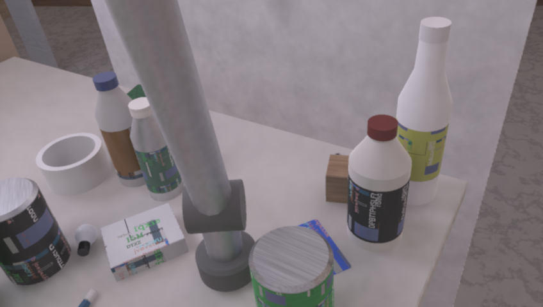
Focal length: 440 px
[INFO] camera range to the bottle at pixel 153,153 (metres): 0.569
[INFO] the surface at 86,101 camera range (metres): 0.873
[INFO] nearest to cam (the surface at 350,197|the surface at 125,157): surface at 350,197
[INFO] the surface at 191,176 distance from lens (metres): 0.375
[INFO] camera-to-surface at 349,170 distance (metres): 0.477
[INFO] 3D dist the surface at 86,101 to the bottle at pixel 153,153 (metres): 0.386
